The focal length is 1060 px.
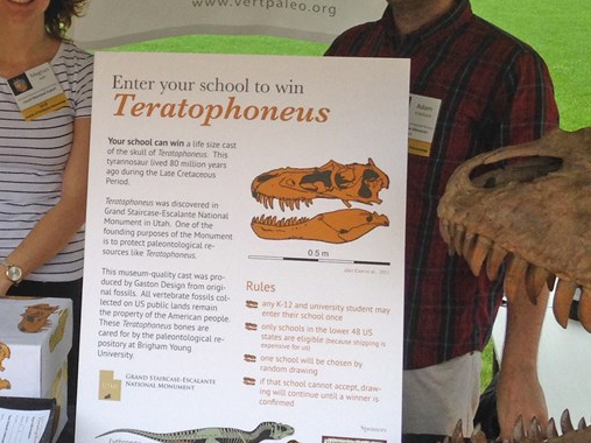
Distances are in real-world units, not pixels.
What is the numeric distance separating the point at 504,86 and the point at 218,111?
79cm

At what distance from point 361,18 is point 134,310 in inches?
119

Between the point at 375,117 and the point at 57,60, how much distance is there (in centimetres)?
129

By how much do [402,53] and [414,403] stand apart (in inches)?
28.0

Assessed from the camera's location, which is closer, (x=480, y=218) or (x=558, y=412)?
(x=480, y=218)

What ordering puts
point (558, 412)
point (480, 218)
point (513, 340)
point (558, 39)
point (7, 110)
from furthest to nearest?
1. point (558, 39)
2. point (558, 412)
3. point (7, 110)
4. point (513, 340)
5. point (480, 218)

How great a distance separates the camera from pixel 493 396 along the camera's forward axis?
122 inches

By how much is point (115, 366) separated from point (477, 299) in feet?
3.06

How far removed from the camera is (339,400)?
59.2 inches

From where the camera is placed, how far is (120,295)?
1.49m

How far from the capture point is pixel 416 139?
6.84ft

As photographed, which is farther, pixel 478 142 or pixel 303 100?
pixel 478 142

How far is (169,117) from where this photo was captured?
4.91 ft

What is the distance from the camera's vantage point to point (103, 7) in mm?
4251

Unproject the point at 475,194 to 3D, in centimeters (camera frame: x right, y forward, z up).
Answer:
(22, 135, 4)

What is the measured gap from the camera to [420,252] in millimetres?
2121

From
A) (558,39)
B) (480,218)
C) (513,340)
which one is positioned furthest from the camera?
(558,39)

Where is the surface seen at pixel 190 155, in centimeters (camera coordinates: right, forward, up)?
(-15, 150, 9)

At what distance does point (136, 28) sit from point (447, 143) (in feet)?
8.13

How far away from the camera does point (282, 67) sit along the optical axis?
152 centimetres

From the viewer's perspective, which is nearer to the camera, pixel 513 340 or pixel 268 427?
pixel 268 427

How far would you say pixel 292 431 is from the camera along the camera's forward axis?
1512 mm

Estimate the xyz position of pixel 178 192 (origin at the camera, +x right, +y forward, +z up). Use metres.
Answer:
(-0.16, 1.49, 0.04)
